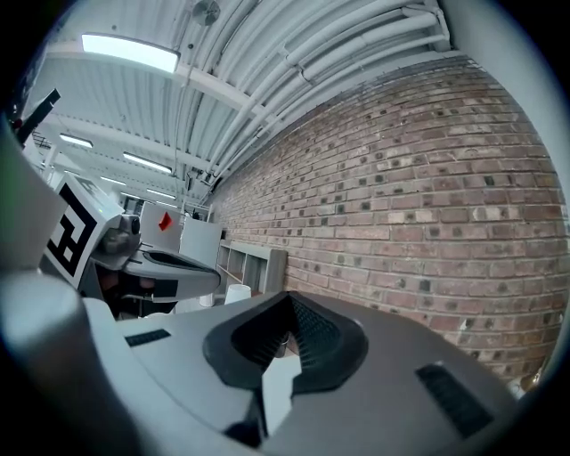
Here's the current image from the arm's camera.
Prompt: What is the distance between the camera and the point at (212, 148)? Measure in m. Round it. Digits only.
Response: 2.04

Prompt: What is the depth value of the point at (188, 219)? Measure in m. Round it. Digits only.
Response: 1.36

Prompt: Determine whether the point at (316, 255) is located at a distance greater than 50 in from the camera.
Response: No.

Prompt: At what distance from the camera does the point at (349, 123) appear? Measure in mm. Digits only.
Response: 655

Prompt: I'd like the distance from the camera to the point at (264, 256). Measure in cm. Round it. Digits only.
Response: 74

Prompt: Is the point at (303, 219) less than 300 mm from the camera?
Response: No.

